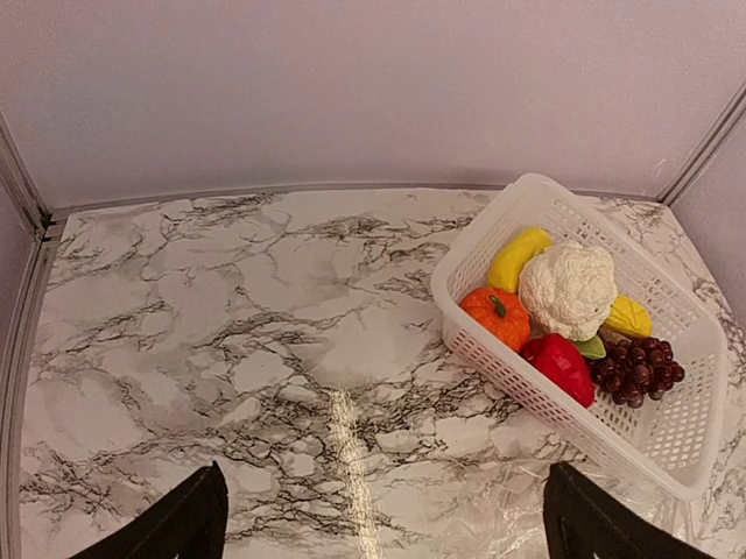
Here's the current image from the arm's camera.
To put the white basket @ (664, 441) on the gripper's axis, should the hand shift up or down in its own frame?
Down.
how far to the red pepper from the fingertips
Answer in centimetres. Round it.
30cm.
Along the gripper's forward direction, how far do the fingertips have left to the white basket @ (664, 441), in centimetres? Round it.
18cm.
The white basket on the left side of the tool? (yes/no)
No.
